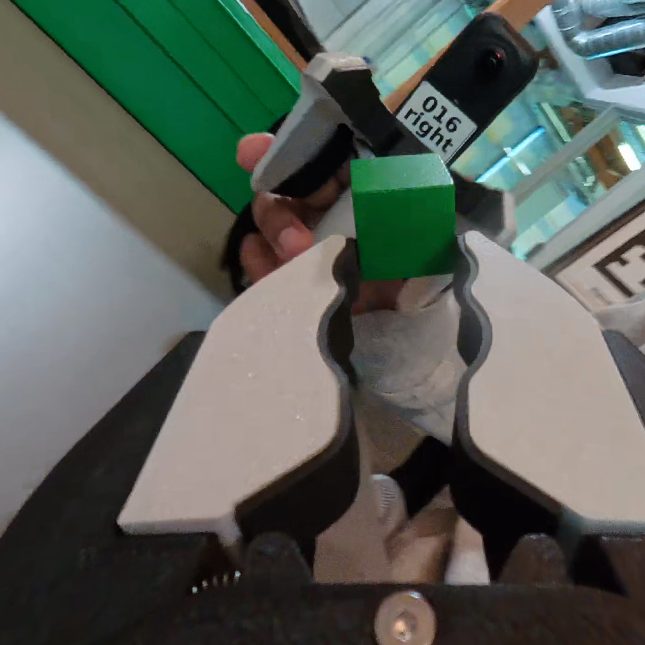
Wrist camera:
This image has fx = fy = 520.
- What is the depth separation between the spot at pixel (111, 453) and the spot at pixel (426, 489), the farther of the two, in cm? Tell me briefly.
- 45.7 centimetres, approximately.
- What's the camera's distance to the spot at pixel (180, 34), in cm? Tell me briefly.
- The depth is 34.9 centimetres.
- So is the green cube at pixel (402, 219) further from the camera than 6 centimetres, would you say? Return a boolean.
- true
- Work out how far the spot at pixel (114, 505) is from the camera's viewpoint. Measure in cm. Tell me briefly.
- Roughly 7.3 centimetres.
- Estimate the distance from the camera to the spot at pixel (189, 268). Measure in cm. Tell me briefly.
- Its depth is about 30.3 centimetres.
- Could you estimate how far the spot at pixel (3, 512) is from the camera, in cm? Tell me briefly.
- Looks like 14.8 centimetres.
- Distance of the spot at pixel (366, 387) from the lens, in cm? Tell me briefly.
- 36.7 centimetres or so.
